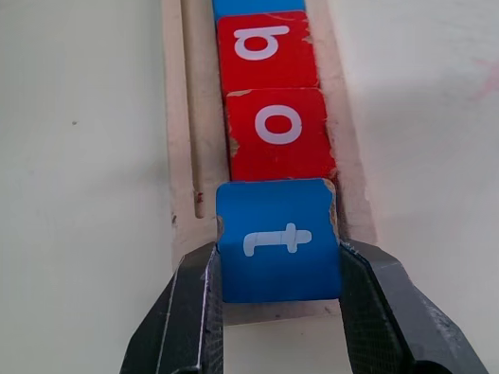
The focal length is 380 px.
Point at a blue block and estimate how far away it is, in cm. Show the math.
Pixel: (277, 243)
Edge pixels: (275, 180), (281, 301)
Size in the image = sqrt((281 - 275)^2 + (301 - 180)^2) = 121 px
Physical size ≈ 3.1 cm
Depth = focal length * physical size / size in the image = 380 * 3.1 / 121 = 9.7 cm
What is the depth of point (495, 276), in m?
0.113
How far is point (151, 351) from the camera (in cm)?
6.1
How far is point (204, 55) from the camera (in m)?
0.127
